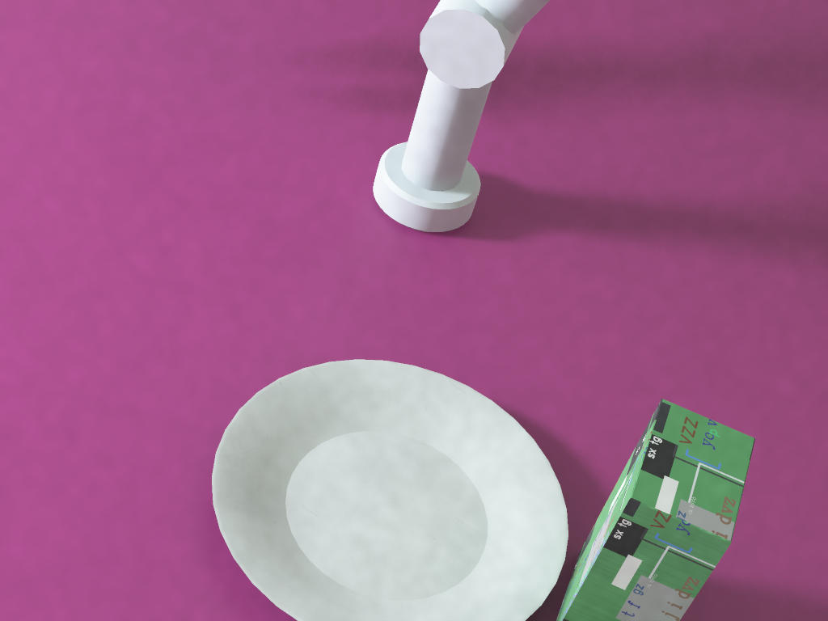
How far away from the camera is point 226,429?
3.185 feet

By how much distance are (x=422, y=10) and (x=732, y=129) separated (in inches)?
14.12

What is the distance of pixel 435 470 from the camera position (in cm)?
101.5

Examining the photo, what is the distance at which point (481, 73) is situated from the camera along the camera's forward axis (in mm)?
1094

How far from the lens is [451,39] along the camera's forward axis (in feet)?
3.55

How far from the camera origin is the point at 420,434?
40.74 inches

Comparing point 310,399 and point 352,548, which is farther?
point 310,399

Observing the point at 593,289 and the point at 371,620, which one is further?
the point at 593,289

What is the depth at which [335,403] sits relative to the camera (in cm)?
102.9

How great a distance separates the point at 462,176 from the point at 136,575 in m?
0.50

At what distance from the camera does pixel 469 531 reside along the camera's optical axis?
3.221 ft

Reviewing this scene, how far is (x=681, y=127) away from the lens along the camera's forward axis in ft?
4.68

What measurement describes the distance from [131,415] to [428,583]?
0.821ft

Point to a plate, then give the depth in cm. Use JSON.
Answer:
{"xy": [388, 498], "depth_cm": 98.6}

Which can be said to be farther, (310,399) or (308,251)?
(308,251)

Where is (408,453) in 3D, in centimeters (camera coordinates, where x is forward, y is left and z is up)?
(102.1, 0.4, -10.8)

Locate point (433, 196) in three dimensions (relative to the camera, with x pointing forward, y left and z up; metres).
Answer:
(1.195, -0.017, 0.101)

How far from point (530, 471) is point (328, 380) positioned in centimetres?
16.8
